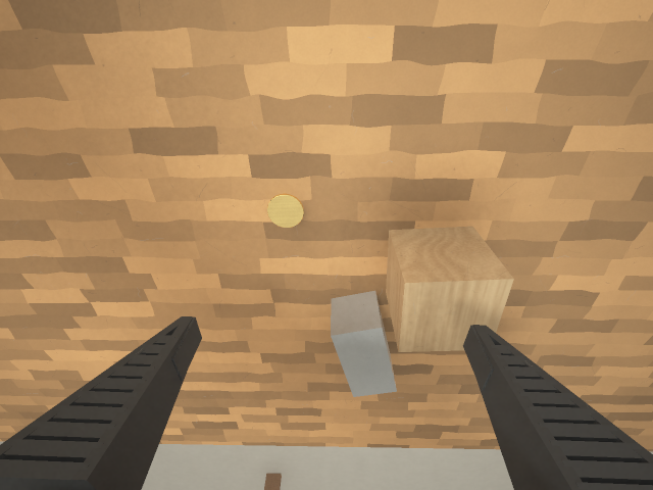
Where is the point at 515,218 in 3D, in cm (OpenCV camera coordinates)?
(10.4, -1.4, 16.9)

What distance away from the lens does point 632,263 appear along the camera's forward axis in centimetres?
18.4

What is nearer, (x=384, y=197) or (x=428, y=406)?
(x=384, y=197)

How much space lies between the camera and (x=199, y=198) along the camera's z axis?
167 millimetres

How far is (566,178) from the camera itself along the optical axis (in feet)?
0.513

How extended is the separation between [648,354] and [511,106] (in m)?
0.229

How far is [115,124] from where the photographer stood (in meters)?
0.146

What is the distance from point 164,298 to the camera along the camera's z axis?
0.207 metres

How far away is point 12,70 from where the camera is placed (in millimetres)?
135

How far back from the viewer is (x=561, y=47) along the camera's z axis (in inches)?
4.98

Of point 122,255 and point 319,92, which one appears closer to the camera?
point 319,92

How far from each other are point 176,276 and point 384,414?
21.7 cm

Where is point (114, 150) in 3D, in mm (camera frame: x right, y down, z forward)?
(-106, -47, 153)

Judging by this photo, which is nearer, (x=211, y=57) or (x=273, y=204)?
(x=211, y=57)

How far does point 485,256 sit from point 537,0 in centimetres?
10.4

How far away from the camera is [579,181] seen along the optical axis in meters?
0.157

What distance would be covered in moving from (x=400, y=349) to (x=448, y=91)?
125 mm

